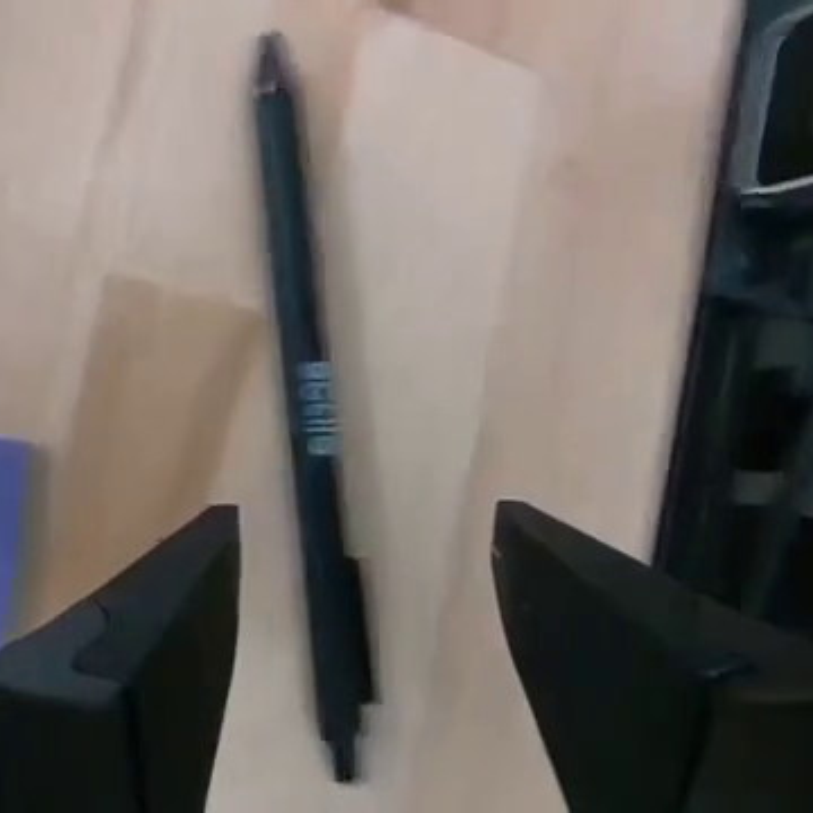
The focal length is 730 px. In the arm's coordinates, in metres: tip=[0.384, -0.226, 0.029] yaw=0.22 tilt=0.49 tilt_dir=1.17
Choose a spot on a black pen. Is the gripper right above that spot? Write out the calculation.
Black pen: pixel (330, 567)
Going straight down, the gripper lands at: (312, 518)
Error right in the picture ≈ 0.003 m
Error up in the picture ≈ -0.010 m
Picture right, in the arm's axes = (cos(yaw), sin(yaw)) = (cos(0.22), sin(0.22)) = (0.976, 0.218)
Picture up, in the arm's axes = (-sin(yaw), cos(yaw)) = (-0.218, 0.976)
Move = error right * picture right + error up * picture up = 0.003 * (0.976, 0.218) + (-0.010) * (-0.218, 0.976) = (0.005, -0.009) m
Goal = tip + move = (0.384, -0.226) + (0.005, -0.009) = (0.389, -0.235) m
Distance to move = sqrt(0.005^2 + (-0.009)^2) = 0.010 m
Lined up (within 0.02 m)? 0.010 < 0.02, so yes
